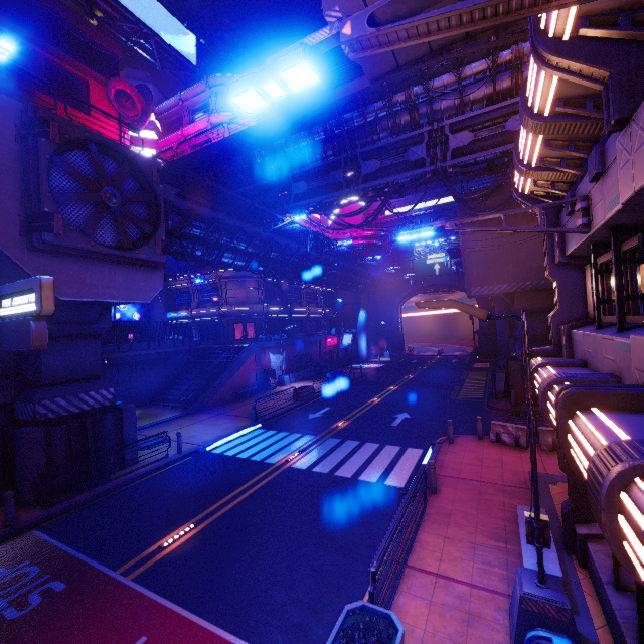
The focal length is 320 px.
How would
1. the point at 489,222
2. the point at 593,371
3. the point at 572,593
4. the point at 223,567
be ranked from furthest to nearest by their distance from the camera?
the point at 489,222, the point at 223,567, the point at 572,593, the point at 593,371

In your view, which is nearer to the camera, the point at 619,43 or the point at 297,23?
the point at 619,43

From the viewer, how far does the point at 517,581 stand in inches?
231

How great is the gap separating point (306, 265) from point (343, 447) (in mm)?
16948

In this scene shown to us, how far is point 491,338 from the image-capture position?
156 feet

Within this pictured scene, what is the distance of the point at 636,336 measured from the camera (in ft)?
11.6

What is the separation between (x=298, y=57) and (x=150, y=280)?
13.3 m

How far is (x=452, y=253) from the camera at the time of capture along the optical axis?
32.7 meters

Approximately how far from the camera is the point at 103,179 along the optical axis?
1129cm

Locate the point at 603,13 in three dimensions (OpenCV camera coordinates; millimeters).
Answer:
(2745, -3010, 3143)

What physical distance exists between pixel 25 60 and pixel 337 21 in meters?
19.9

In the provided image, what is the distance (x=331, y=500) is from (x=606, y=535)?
10166 mm

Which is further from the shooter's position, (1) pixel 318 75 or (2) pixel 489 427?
(2) pixel 489 427

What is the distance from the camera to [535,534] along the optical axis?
564 cm

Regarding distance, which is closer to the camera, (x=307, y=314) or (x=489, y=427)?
(x=489, y=427)

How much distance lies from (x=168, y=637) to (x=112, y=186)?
1318 centimetres

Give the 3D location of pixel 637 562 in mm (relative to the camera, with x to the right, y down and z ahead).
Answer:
(1846, 1410, 1884)

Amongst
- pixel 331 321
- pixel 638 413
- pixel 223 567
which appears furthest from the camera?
pixel 331 321

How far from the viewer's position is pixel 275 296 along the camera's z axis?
43.9m

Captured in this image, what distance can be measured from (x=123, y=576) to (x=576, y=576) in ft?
34.7

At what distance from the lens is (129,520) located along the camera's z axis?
10.5 metres

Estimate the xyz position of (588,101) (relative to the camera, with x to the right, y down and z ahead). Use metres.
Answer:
(3.53, -2.93, 4.27)

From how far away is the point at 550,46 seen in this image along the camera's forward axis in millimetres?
3566
